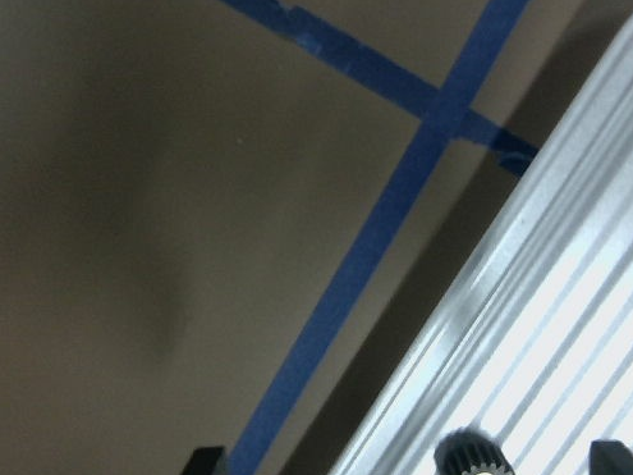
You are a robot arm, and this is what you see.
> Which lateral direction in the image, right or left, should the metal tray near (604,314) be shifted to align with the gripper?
Left.
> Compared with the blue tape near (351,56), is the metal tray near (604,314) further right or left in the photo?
Right.
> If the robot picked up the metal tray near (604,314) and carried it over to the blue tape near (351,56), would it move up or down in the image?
Up.
